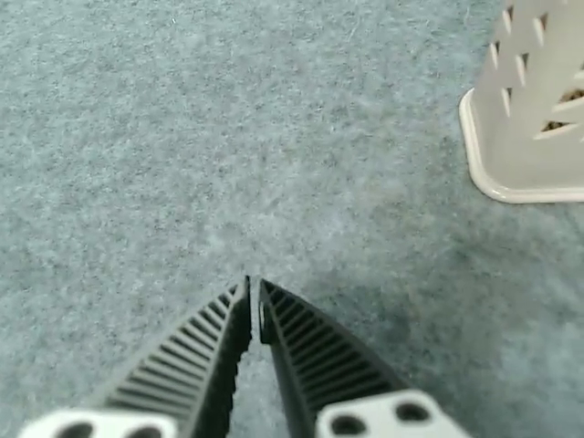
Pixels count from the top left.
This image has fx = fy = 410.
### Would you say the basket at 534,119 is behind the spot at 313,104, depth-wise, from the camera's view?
no

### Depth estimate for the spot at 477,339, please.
The camera sees the spot at 477,339 at a depth of 16.9 cm.

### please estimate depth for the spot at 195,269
Seen from the camera, the spot at 195,269 lies at a depth of 19.5 cm.

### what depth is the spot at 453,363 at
In camera coordinates, the spot at 453,363 has a depth of 16.6 cm.

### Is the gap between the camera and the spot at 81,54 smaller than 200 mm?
no

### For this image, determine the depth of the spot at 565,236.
Looking through the camera, the spot at 565,236 is about 18.3 cm away.

